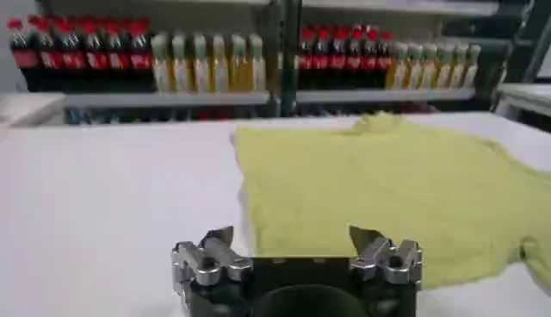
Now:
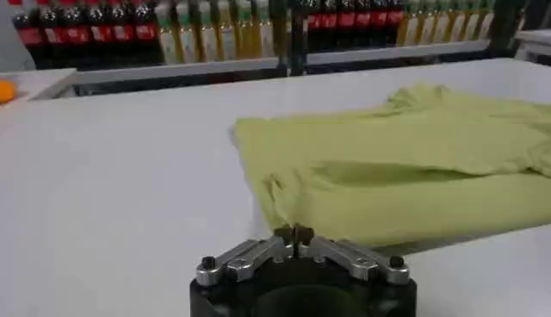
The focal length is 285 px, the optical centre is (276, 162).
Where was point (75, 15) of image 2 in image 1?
[72, 41]
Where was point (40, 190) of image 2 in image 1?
out of view
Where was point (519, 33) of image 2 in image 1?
[500, 85]
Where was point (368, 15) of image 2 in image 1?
[358, 59]
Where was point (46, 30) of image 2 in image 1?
[42, 54]
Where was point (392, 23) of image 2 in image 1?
[381, 68]
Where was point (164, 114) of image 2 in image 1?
[140, 152]
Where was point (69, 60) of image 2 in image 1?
[62, 84]
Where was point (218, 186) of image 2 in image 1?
[174, 240]
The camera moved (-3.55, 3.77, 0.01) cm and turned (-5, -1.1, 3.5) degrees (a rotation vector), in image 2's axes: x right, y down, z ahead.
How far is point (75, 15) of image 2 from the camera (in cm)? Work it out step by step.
Match in image 1: (72, 41)
Lens distortion: small
With the camera's turn undone = (72, 41) rotated by (5, 1.1, -3.5) degrees = (64, 26)
Parallax in x = 64 - 75 = -11 px
Pixels from centre = 64 - 276 = -212 px
Depth = (focal length × move right - pixels from centre × move ahead) / parallax = (285 × (-3.55) - (-212) × 0.01) / (-11) = (-1011.75 - (-2.12)) / (-11) = -1009.63 / (-11) = 91.8 cm
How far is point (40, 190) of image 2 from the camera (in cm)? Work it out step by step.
Match in image 1: out of view, so can't triangulate
Estimated depth ≈ 31.4 cm
